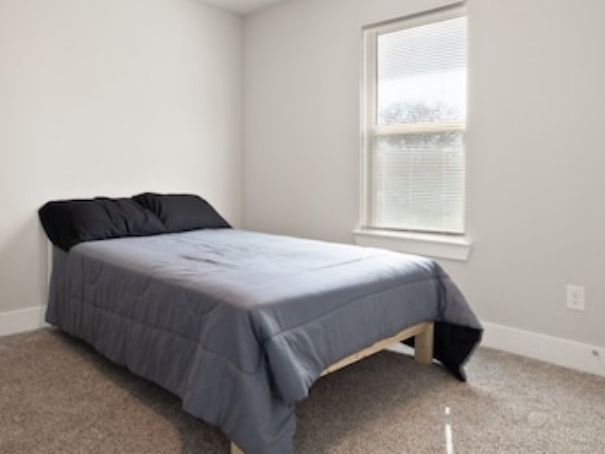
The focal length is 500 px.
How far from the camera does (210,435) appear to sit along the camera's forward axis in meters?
1.97

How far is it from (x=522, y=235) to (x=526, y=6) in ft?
4.15

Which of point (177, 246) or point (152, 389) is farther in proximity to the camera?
point (177, 246)

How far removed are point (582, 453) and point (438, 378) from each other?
0.68m

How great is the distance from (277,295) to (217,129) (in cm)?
261

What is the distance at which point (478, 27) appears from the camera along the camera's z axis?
3058mm

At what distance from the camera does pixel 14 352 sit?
2.64 m

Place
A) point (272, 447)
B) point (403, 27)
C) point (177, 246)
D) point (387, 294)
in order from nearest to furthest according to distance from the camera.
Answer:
1. point (272, 447)
2. point (387, 294)
3. point (177, 246)
4. point (403, 27)

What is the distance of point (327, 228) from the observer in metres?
3.89

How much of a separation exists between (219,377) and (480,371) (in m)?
1.56

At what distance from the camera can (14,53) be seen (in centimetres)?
279

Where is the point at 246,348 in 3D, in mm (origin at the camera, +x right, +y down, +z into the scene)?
(-203, 405, 1740)

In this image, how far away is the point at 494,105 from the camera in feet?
10.1

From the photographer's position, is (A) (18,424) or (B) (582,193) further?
(B) (582,193)

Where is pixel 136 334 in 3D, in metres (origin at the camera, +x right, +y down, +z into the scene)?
(-0.76, 0.48, 2.24)

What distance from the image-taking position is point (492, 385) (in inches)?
104

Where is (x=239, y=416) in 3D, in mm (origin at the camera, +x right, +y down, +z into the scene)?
(-224, 618, 1727)

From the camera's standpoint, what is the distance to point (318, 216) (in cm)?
393

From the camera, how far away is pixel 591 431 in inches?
88.6

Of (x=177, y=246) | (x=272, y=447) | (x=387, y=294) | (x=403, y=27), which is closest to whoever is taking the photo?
(x=272, y=447)

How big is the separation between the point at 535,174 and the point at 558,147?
0.58 feet

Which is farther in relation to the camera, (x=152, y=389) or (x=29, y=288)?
(x=29, y=288)

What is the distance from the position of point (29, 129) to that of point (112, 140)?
603 millimetres
